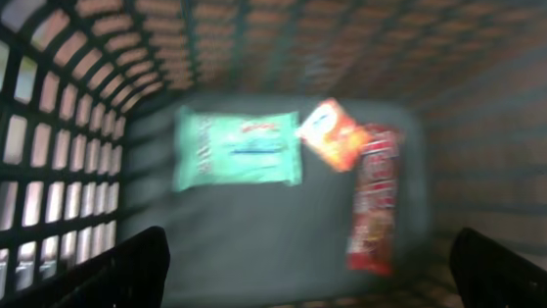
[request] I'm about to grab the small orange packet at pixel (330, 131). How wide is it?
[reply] 7.8 centimeters
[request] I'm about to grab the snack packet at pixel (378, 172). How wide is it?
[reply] 5.0 centimeters
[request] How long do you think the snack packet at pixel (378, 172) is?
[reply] 17.4 centimeters
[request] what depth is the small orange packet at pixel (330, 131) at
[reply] 37.3 centimeters
